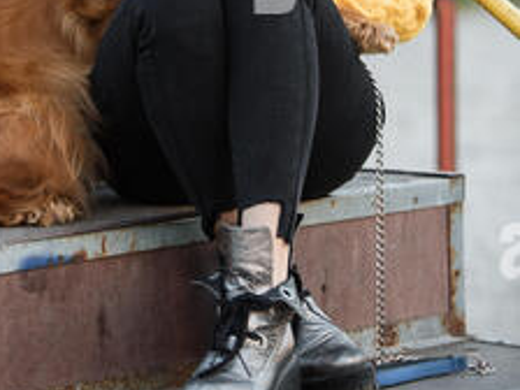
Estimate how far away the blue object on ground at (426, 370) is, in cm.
535.5
